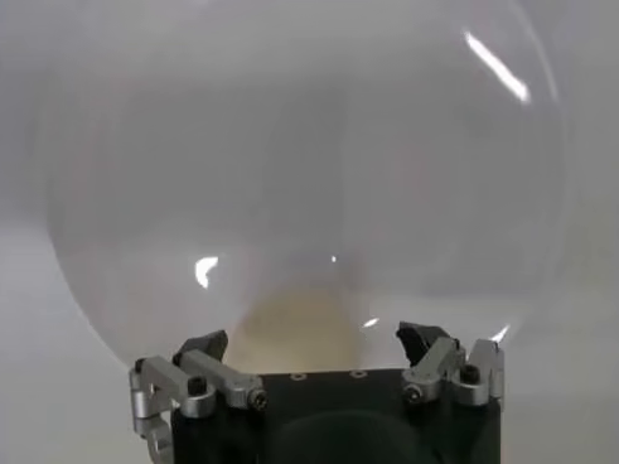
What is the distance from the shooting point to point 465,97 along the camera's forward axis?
0.267 m

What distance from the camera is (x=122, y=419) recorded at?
264 mm

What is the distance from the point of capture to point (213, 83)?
0.828 feet

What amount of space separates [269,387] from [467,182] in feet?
0.617

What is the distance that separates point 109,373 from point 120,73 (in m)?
0.187

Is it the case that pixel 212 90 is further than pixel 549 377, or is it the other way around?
pixel 549 377

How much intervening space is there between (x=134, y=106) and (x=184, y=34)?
5.2 centimetres

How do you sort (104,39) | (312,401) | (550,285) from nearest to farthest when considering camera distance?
(312,401), (104,39), (550,285)

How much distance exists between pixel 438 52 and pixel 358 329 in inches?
7.25

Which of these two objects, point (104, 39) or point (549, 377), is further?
point (549, 377)

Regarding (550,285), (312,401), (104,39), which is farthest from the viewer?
(550,285)

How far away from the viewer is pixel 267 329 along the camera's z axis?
0.273 meters

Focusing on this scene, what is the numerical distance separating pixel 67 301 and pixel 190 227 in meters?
0.091

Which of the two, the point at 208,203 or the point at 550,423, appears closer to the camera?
the point at 208,203

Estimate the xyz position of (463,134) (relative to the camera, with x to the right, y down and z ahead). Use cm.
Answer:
(9.8, -6.2, 27.0)

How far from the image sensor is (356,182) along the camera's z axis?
0.268 m

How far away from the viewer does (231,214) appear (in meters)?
0.262

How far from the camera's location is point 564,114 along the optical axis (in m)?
0.281

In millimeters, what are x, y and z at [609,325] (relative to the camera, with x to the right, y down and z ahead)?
(214, 67, 304)

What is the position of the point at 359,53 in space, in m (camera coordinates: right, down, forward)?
(0.031, -0.110, 0.260)

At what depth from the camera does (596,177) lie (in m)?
0.289

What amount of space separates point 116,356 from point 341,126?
0.203m

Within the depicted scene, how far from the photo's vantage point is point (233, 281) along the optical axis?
267 mm
